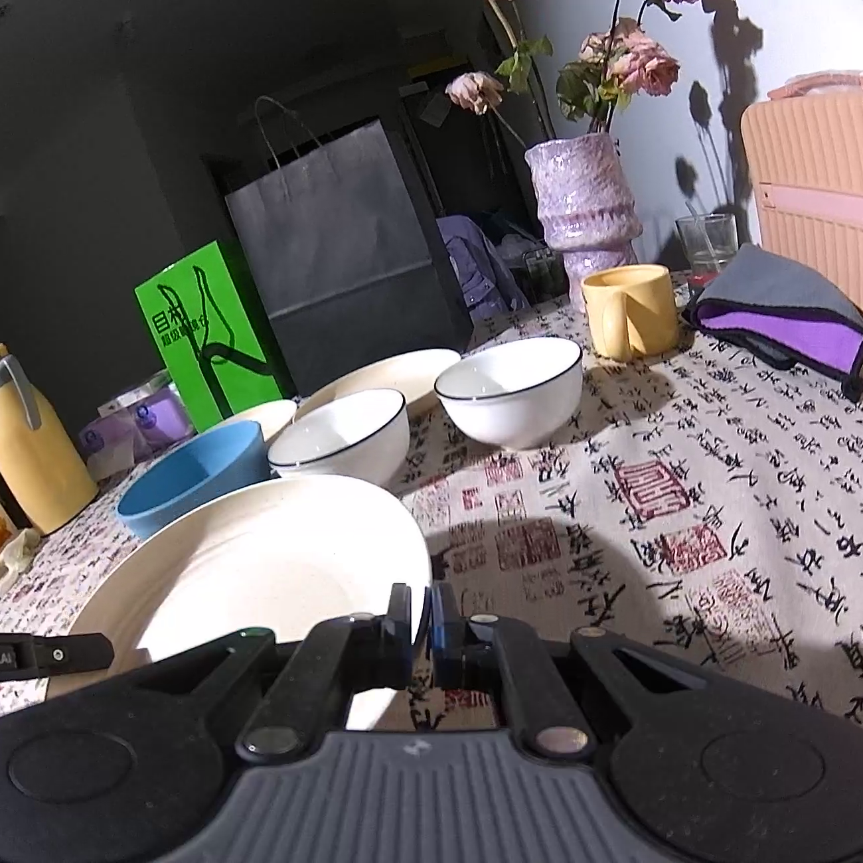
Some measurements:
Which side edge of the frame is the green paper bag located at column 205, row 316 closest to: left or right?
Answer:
left
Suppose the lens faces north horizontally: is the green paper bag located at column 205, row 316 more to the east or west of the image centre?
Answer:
west
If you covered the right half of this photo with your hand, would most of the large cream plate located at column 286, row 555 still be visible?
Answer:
yes
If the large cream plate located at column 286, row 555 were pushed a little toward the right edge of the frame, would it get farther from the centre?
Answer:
no
